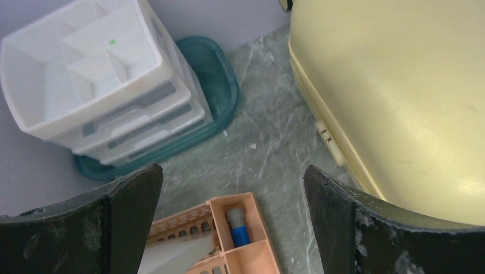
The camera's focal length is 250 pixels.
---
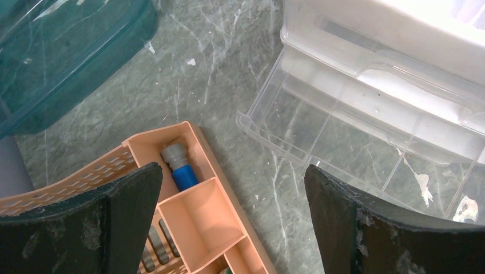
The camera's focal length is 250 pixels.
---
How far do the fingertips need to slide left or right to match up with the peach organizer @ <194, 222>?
56 mm left
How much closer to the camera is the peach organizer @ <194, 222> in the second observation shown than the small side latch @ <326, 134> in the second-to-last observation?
67 mm
